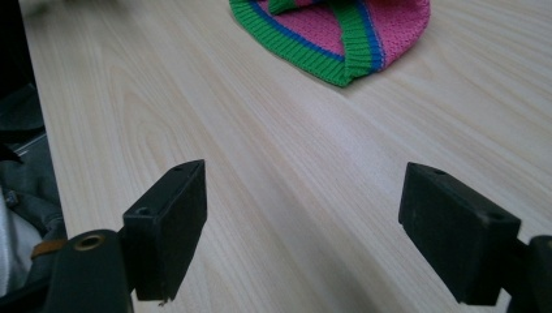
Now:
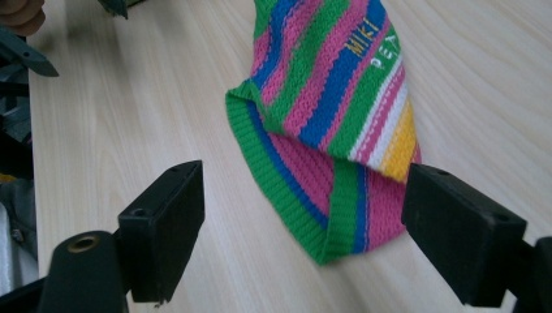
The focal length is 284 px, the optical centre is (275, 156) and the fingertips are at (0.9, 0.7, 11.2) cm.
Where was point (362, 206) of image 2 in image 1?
[372, 34]
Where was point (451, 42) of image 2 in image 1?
out of view
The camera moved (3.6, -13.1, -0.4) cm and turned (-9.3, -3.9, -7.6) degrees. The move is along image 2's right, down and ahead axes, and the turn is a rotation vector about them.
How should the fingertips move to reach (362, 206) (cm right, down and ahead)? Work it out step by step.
In image 1: (372, 34)
Lens distortion: small
Corrected for the turn = (372, 34) rotated by (9.3, 3.9, 7.6) degrees = (424, -12)
Parallax in y = -12 - 206 = -218 px
Pixels from centre = -12 - 156 = -168 px
Depth = (focal length · move down - pixels from centre · move ahead) / parallax = (284 · (-13.1) - (-168) · (-0.4)) / (-218) = (-3720.4 - 67.2) / (-218) = -3787.6 / (-218) = 17.4 cm
Right of the camera = (x - centre x) · depth / focal length = (362 - 275) · 17.4 / 284 = 5.3 cm
Down from the camera = (y - centre y) · depth / focal length = (206 - 156) · 17.4 / 284 = 3.1 cm
Offset = (right, down, depth) - fingertips = (5.3, 3.1, 17.4) - (0.9, 0.7, 11.2) = (4.4, 2.4, 6.2) cm
Between the fingers? no
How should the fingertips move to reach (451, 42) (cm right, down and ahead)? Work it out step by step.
In image 1: out of view, so can't triangulate
Estimated depth ≈ 21.3 cm
Right of the camera = (x - centre x) · depth / focal length = (451 - 275) · 21.3 / 284 = 13.2 cm
Down from the camera = (y - centre y) · depth / focal length = (42 - 156) · 21.3 / 284 = -8.6 cm
Offset = (right, down, depth) - fingertips = (13.2, -8.6, 21.3) - (0.9, 0.7, 11.2) = (12.3, -9.3, 10.1) cm
Between the fingers? no
